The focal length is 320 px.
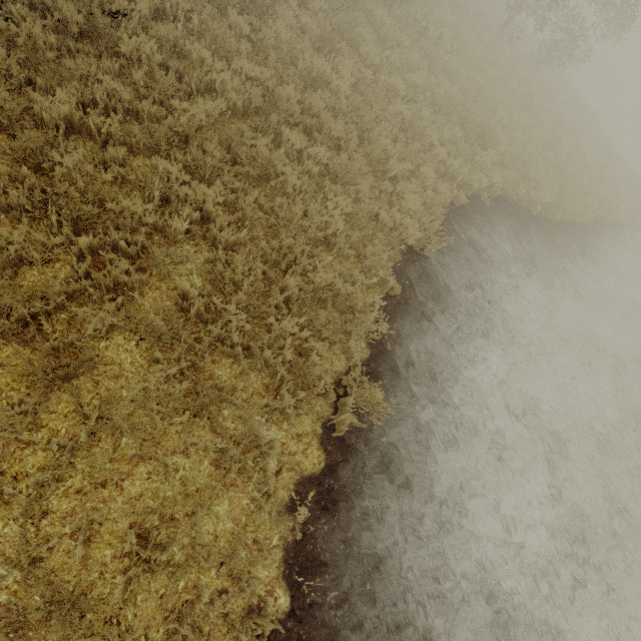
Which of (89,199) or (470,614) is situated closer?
(89,199)

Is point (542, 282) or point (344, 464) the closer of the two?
point (344, 464)

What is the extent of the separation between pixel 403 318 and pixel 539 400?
13.0 ft

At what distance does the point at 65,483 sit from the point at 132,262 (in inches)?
96.8

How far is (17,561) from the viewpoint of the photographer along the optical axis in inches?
99.6

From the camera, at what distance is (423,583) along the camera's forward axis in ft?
13.7

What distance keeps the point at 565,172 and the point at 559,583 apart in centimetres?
1563

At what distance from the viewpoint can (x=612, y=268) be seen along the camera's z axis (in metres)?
13.1

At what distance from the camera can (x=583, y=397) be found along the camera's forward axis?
26.5 feet

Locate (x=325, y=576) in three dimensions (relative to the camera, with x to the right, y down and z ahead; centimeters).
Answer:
(5, 287, 360)

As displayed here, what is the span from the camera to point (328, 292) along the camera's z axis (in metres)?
4.98

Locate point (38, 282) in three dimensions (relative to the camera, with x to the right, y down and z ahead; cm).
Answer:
(-304, -40, 345)

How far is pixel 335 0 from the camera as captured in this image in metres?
9.52

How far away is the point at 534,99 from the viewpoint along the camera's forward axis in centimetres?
1664

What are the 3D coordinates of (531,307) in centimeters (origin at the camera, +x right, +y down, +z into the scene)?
(567, -34, 862)

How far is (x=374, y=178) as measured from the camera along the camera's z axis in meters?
6.89

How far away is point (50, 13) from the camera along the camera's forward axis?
5.02m

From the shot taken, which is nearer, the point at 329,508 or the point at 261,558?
the point at 261,558

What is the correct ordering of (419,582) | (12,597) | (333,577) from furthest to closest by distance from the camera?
1. (419,582)
2. (333,577)
3. (12,597)

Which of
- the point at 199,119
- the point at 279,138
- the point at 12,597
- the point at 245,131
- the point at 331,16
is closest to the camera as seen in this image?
the point at 12,597

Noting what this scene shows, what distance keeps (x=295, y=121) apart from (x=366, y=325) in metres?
4.69

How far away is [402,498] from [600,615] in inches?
178

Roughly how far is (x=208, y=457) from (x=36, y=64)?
19.0 feet
